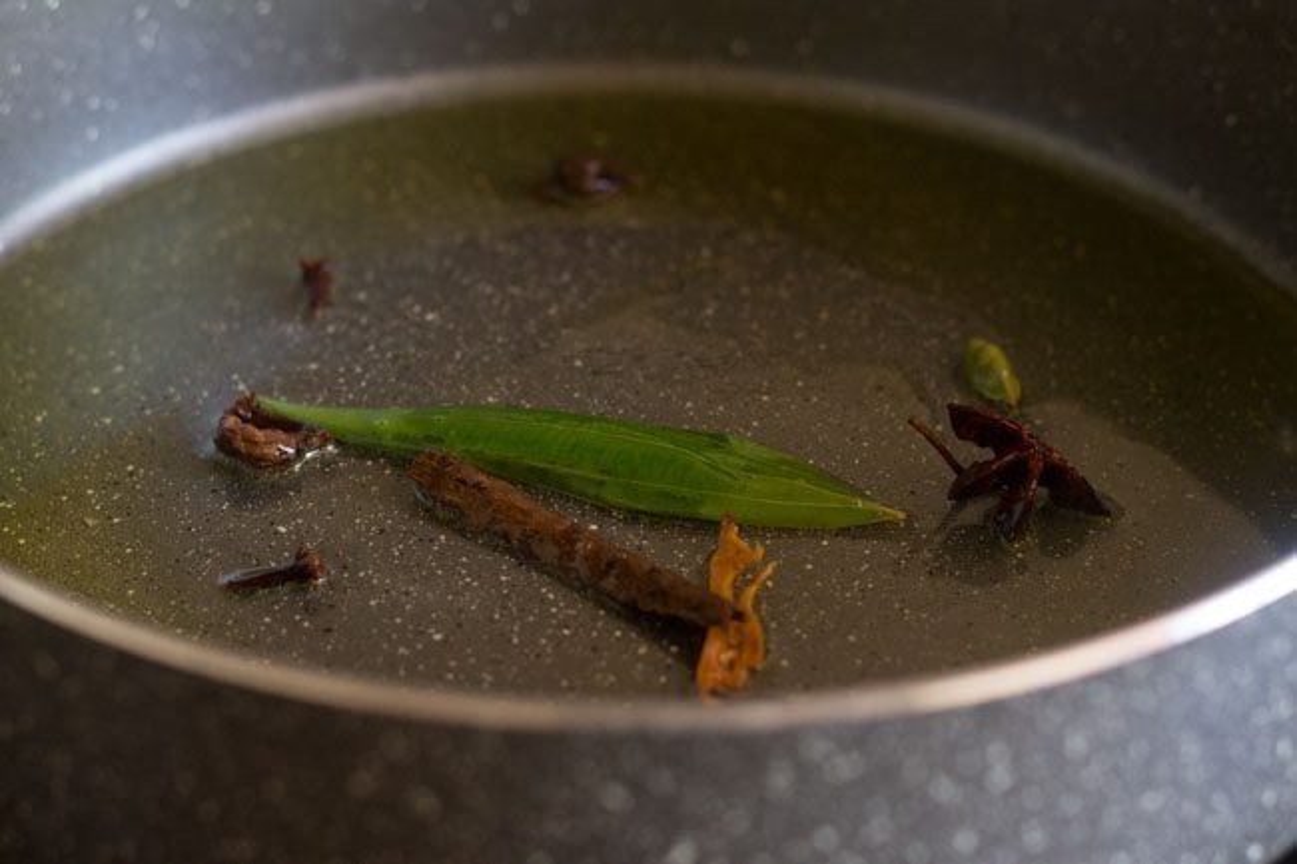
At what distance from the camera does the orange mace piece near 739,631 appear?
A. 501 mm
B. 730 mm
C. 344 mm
C
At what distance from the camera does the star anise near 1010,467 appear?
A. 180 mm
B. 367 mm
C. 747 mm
B
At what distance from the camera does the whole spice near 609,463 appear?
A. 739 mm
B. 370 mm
B
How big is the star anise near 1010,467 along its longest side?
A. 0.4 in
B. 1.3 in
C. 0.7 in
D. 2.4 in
B
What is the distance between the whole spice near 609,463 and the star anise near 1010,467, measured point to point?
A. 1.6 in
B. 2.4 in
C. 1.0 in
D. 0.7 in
B
